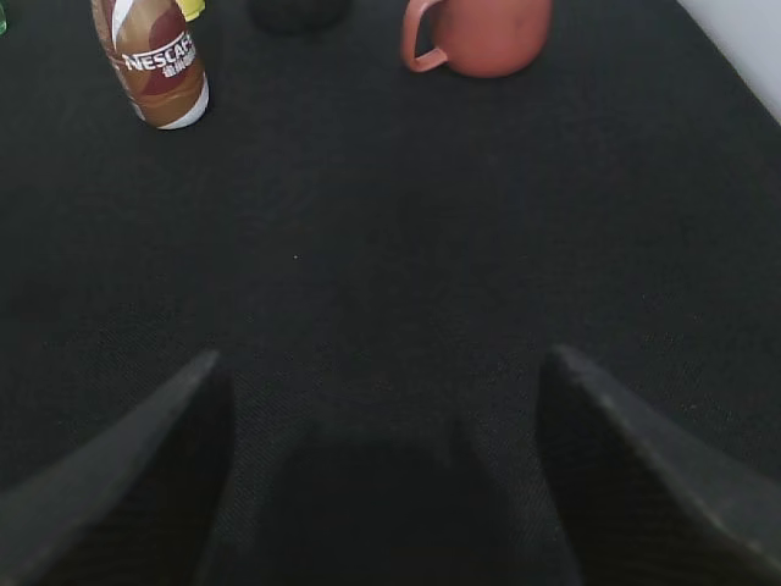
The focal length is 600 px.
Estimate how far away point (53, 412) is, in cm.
26.4
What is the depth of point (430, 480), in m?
0.233
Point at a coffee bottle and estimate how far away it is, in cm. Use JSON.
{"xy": [144, 37], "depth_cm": 31.5}
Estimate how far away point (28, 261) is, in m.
0.319
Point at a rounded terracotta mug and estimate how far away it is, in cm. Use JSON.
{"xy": [483, 37], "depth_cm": 35.7}
